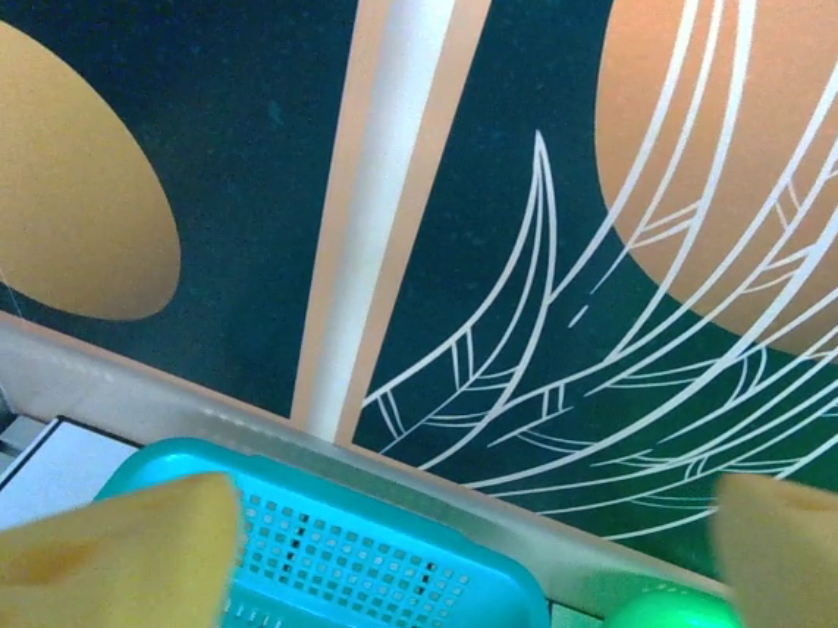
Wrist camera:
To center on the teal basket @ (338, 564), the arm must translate left.
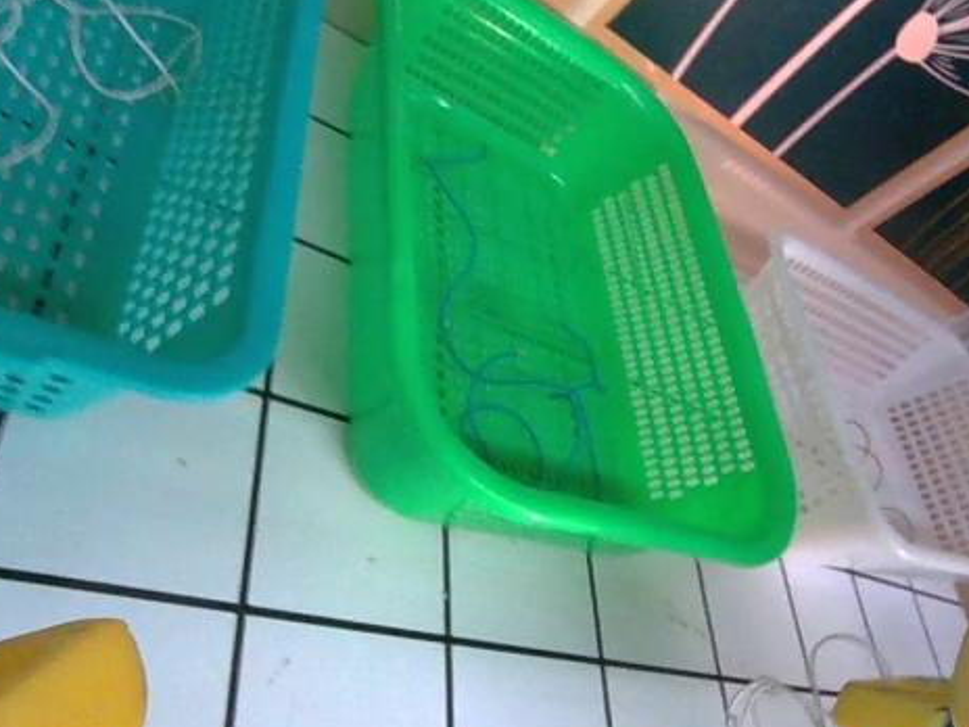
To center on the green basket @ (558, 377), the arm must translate right.
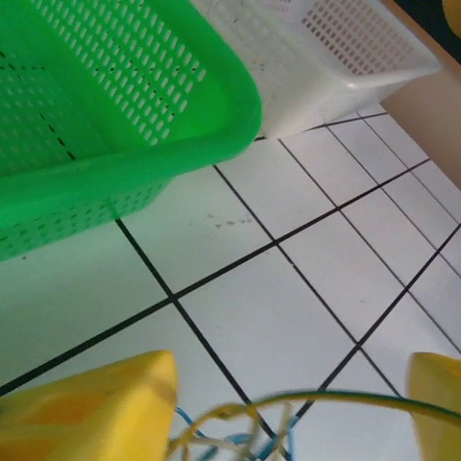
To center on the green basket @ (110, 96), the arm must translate left.
